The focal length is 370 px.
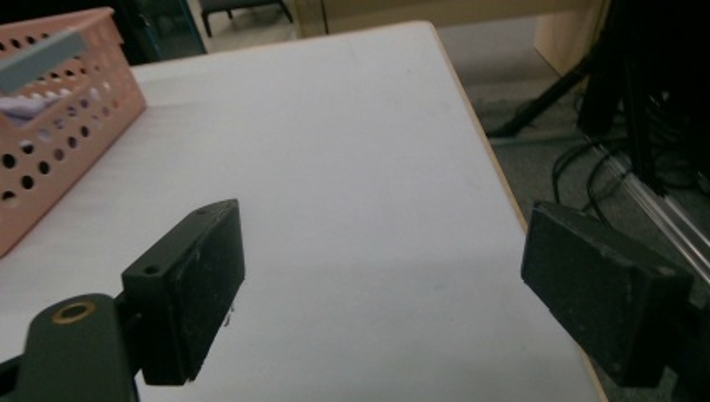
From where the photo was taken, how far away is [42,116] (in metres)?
0.23

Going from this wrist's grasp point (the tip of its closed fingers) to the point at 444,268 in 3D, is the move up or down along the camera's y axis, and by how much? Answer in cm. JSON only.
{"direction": "down", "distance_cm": 2.2}

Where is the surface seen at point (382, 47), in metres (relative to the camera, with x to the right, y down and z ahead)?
(0.028, -0.152, 0.362)

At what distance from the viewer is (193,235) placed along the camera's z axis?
0.252 feet

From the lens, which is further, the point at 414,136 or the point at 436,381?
the point at 414,136

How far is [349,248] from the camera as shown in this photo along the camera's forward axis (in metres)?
0.17

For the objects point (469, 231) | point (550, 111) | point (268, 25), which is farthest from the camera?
point (268, 25)

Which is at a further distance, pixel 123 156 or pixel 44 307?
pixel 123 156

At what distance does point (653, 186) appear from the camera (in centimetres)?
101.0

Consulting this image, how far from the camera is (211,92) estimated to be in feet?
1.13

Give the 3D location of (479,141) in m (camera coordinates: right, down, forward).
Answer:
(0.075, -0.035, 0.217)

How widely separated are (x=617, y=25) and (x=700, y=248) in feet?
2.10

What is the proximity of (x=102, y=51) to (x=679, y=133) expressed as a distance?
1431 mm

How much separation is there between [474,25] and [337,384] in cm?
259.1

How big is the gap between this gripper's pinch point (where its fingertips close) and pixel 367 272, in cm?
5.1

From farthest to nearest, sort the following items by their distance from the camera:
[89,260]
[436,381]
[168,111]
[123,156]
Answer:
[168,111] → [123,156] → [89,260] → [436,381]

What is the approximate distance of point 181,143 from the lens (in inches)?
10.91

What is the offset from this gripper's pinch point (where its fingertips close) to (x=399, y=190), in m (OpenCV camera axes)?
(0.015, -0.012, 0.082)

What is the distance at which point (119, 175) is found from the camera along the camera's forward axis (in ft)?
0.84

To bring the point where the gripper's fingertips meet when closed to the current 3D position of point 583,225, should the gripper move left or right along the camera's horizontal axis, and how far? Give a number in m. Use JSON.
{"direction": "right", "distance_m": 0.042}

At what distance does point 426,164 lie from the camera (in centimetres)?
20.6

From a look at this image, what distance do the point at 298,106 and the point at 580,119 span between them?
1.34 metres

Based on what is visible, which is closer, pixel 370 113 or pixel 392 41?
pixel 370 113

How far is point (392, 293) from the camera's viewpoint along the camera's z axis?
0.15 metres

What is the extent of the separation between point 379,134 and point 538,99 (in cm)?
125.7

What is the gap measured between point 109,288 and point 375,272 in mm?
128

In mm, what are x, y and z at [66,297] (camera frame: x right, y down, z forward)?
(-138, 46, 173)
